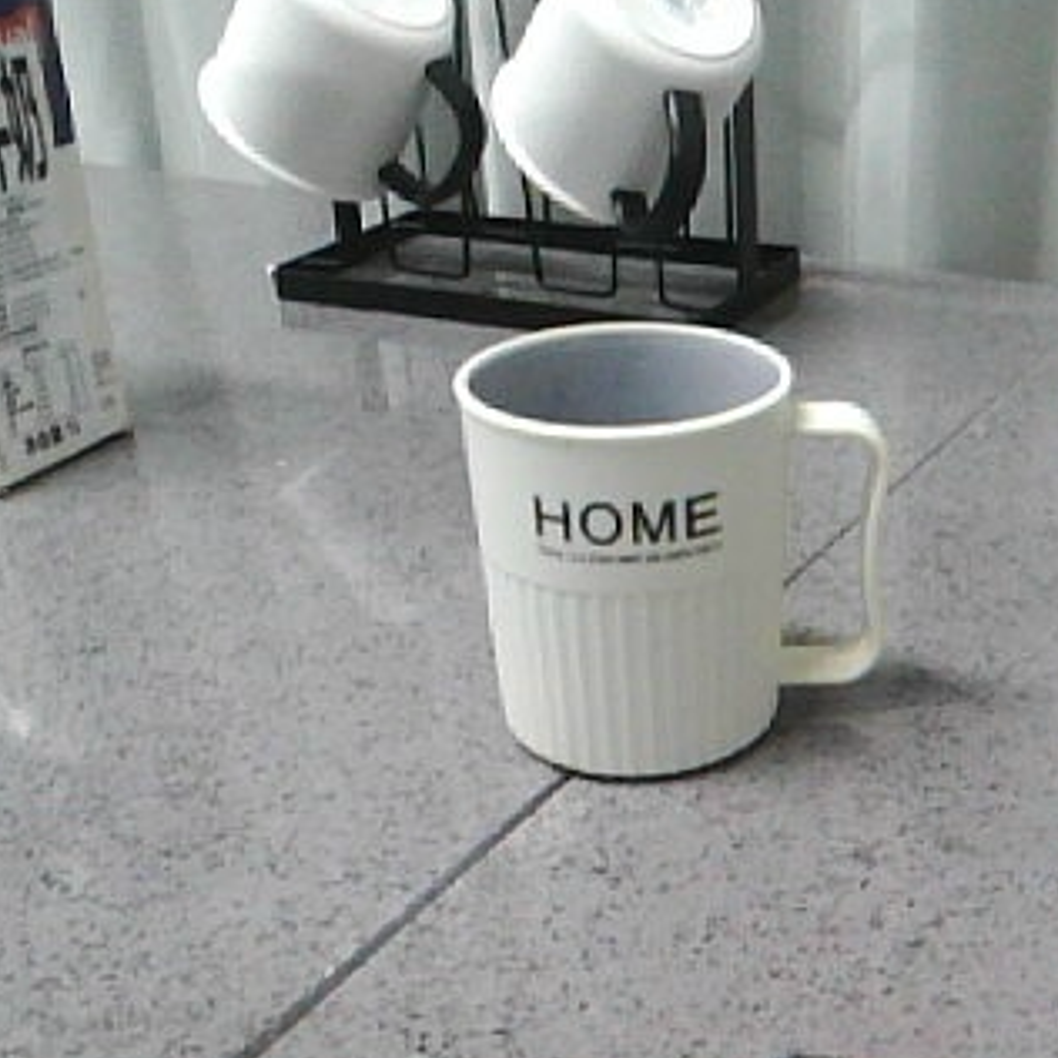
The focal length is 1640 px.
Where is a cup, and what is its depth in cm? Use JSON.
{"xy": [627, 443], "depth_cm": 37.2}
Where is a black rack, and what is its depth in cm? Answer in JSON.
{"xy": [470, 266], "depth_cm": 82.5}
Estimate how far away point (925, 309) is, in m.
0.77
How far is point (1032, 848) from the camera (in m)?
0.40
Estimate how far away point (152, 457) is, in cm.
62.3
